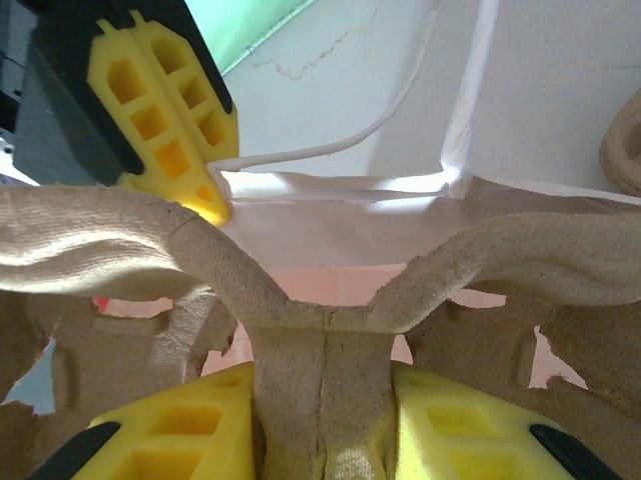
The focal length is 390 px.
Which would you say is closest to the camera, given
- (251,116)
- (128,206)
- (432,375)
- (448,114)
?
(128,206)

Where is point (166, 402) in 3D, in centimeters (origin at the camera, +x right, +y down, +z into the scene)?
(-2.7, 2.9, 7.1)

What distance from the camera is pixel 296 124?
1.448 ft

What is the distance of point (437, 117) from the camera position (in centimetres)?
37.6

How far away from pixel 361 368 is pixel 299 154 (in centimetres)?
36.8

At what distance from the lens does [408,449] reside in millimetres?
63

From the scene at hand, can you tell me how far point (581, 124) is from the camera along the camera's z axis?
323 millimetres

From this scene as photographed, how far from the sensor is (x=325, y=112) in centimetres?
42.9

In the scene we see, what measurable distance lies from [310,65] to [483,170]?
23.0cm

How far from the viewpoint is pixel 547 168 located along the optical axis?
328mm

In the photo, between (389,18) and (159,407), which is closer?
(159,407)

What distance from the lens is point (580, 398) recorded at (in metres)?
0.096

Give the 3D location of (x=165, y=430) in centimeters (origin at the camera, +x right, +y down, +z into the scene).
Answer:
(-2.6, 3.3, 6.7)

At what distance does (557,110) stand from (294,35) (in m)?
0.299

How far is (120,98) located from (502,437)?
119 millimetres

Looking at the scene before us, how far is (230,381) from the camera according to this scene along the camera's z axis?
0.263 ft

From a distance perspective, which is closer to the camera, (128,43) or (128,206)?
(128,206)
